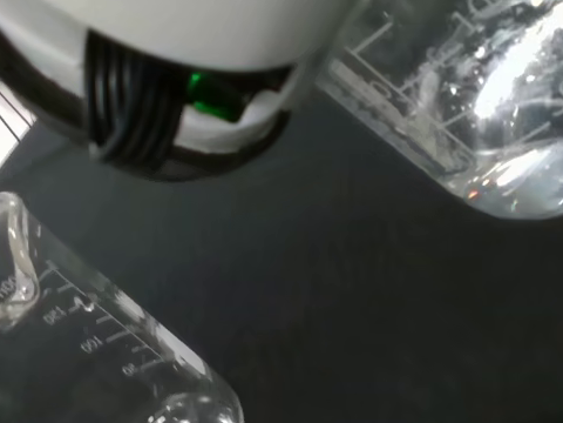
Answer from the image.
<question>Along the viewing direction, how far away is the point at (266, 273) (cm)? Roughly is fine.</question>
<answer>Roughly 27 cm.</answer>
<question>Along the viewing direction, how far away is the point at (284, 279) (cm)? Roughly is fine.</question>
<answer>Roughly 26 cm.</answer>
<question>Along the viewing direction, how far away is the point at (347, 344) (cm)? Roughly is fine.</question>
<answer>Roughly 22 cm.</answer>
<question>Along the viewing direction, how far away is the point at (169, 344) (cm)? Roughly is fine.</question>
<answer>Roughly 21 cm.</answer>
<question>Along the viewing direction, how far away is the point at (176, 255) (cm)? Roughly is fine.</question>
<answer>Roughly 33 cm.</answer>
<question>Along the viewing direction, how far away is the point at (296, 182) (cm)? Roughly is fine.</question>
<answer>Roughly 30 cm.</answer>
